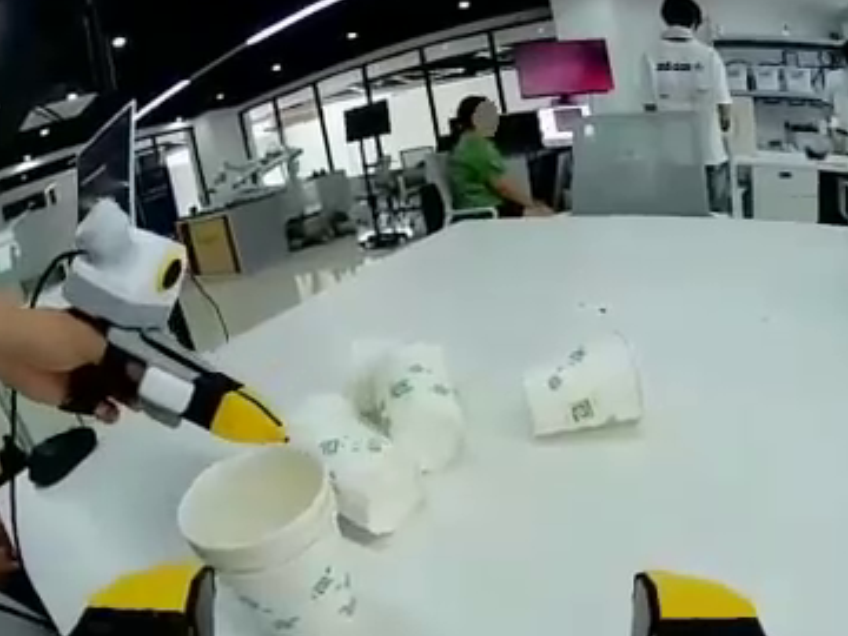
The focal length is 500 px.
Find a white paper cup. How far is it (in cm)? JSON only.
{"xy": [373, 479], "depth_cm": 29.3}
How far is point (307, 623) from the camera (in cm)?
20.7
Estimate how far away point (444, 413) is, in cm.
34.7
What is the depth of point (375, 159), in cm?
508.1
